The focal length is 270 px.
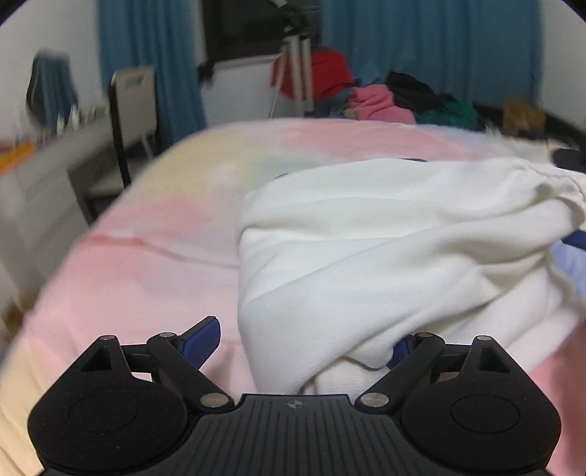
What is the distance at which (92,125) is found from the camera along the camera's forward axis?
0.96 m

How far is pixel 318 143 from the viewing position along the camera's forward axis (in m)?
0.52

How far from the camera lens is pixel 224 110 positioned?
5.329ft

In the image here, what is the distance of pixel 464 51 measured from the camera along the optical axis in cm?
108.0

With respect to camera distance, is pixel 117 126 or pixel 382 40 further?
pixel 382 40

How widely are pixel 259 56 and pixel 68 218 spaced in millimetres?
1452

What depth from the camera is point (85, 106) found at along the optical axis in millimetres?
1267

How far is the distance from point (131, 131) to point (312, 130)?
1.01 m

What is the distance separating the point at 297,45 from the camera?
891mm

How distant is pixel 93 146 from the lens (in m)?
1.01

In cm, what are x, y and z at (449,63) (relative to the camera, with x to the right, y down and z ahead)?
(93.0, -117.6, 115.8)

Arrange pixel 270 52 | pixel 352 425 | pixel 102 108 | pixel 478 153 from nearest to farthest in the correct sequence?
pixel 352 425 < pixel 478 153 < pixel 102 108 < pixel 270 52

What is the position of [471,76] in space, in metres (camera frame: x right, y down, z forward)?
(1.087, -1.117, 1.163)

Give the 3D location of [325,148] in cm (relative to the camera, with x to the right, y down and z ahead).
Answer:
(5.5, -20.7, 49.9)

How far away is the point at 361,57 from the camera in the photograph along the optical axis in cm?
125.1

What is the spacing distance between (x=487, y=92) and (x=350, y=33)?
0.95m

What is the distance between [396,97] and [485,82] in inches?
28.98

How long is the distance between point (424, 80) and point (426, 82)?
2.3cm

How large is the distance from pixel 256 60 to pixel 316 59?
0.55m

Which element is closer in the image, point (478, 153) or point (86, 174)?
point (478, 153)

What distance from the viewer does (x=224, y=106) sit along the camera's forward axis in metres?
1.61

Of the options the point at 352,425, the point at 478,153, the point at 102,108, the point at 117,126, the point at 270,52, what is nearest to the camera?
the point at 352,425

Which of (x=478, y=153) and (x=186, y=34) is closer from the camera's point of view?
(x=478, y=153)
